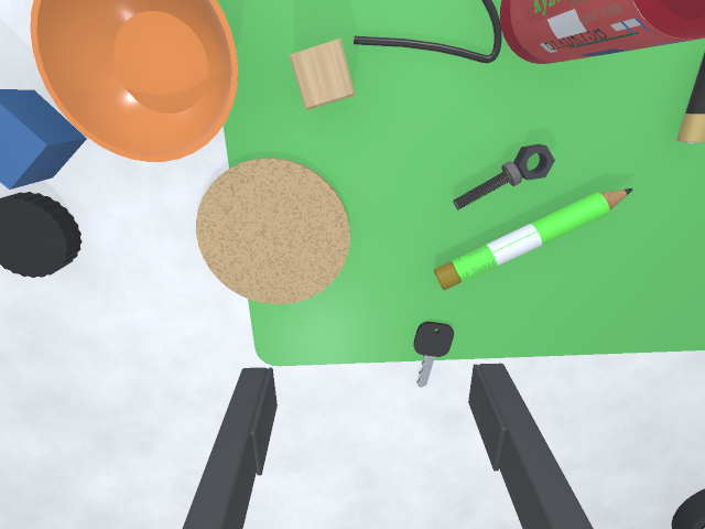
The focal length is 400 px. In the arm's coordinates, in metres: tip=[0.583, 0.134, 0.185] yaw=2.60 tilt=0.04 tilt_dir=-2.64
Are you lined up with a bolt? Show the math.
Bolt: pixel (490, 185)
Spot straight below the gripper: (357, 244)
Error right in the picture ~ 0.083 m
Error up in the picture ~ 0.040 m
Picture right, in the arm's axes = (cos(yaw), sin(yaw)) = (cos(2.60), sin(2.60)) = (-0.857, 0.516)
Picture up, in the arm's axes = (-sin(yaw), cos(yaw)) = (-0.516, -0.857)
Move = error right * picture right + error up * picture up = 0.083 * (-0.857, 0.516) + 0.040 * (-0.516, -0.857) = (-0.092, 0.009) m
Goal = tip + move = (0.583, 0.134) + (-0.092, 0.009) = (0.491, 0.143) m
Length of the move = sqrt((-0.092)**2 + 0.009**2) = 0.092 m
Lined up (within 0.02 m)? 0.092 >= 0.02, so no
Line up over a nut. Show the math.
Nut: pixel (542, 164)
Spot straight below the gripper: (357, 244)
Error right in the picture ~ 0.116 m
Error up in the picture ~ 0.051 m
Picture right, in the arm's axes = (cos(yaw), sin(yaw)) = (cos(2.60), sin(2.60)) = (-0.857, 0.516)
Picture up, in the arm's axes = (-sin(yaw), cos(yaw)) = (-0.516, -0.857)
Move = error right * picture right + error up * picture up = 0.116 * (-0.857, 0.516) + 0.051 * (-0.516, -0.857) = (-0.126, 0.016) m
Goal = tip + move = (0.583, 0.134) + (-0.126, 0.016) = (0.457, 0.150) m
Length of the move = sqrt((-0.126)**2 + 0.016**2) = 0.127 m
Already lined up (within 0.02 m)? 0.127 >= 0.02, so no
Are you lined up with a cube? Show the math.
Cube: pixel (322, 74)
Spot straight below the gripper: (357, 244)
Error right in the picture ~ -0.017 m
Error up in the picture ~ 0.104 m
Picture right, in the arm's axes = (cos(yaw), sin(yaw)) = (cos(2.60), sin(2.60)) = (-0.857, 0.516)
Picture up, in the arm's axes = (-sin(yaw), cos(yaw)) = (-0.516, -0.857)
Move = error right * picture right + error up * picture up = -0.017 * (-0.857, 0.516) + 0.104 * (-0.516, -0.857) = (-0.039, -0.098) m
Goal = tip + move = (0.583, 0.134) + (-0.039, -0.098) = (0.544, 0.036) m
Length of the move = sqrt((-0.039)**2 + (-0.098)**2) = 0.105 m
Lined up (within 0.02 m)? 0.105 >= 0.02, so no
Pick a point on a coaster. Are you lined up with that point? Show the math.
Coaster: pixel (273, 230)
Spot straight below the gripper: (357, 244)
Error right in the picture ~ -0.055 m
Error up in the picture ~ 0.012 m
Picture right, in the arm's axes = (cos(yaw), sin(yaw)) = (cos(2.60), sin(2.60)) = (-0.857, 0.516)
Picture up, in the arm's axes = (-sin(yaw), cos(yaw)) = (-0.516, -0.857)
Move = error right * picture right + error up * picture up = -0.055 * (-0.857, 0.516) + 0.012 * (-0.516, -0.857) = (0.041, -0.039) m
Goal = tip + move = (0.583, 0.134) + (0.041, -0.039) = (0.624, 0.095) m
Length of the move = sqrt(0.041**2 + (-0.039)**2) = 0.057 m
Lined up (within 0.02 m)? 0.057 >= 0.02, so no
